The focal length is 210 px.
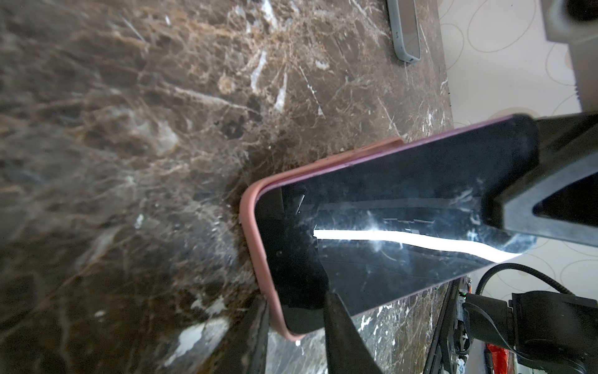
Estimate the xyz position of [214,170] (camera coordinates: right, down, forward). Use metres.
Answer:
(-0.034, -0.006, 0.088)

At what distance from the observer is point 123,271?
0.215 feet

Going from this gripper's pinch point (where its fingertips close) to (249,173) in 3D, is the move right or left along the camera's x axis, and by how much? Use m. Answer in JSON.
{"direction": "left", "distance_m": 0.022}

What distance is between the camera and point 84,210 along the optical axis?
6.0 cm

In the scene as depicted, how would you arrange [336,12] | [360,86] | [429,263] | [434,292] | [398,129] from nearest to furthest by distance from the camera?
[429,263] → [336,12] → [360,86] → [398,129] → [434,292]

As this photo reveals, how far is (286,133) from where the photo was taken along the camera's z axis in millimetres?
118

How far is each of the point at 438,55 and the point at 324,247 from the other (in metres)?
0.502

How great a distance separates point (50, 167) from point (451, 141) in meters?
0.147

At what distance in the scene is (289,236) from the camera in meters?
0.093

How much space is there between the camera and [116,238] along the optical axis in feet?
0.213

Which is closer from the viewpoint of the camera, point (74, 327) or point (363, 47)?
point (74, 327)

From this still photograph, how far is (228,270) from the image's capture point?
0.293 ft

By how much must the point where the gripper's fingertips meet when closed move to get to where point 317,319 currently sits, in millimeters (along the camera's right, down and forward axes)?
(11, 8, 5)

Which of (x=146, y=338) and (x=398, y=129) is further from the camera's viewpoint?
(x=398, y=129)

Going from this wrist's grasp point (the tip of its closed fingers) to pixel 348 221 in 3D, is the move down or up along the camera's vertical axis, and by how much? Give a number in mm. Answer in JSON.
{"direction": "up", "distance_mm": 36}

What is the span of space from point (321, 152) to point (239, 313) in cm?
9.6

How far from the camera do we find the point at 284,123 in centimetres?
11.7

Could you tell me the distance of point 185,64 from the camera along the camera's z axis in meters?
0.082

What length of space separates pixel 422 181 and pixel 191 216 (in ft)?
0.339

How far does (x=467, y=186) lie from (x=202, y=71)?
13.3cm

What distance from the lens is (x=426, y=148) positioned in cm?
9.8

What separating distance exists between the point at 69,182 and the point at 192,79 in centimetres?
5.1

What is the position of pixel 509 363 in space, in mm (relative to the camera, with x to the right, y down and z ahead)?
(573, 441, 562)

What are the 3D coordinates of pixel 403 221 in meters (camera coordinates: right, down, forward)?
(0.052, 0.016, 0.102)

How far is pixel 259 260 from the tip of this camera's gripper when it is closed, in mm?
26

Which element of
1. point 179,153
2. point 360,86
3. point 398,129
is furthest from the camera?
point 398,129

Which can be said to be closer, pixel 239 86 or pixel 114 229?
pixel 114 229
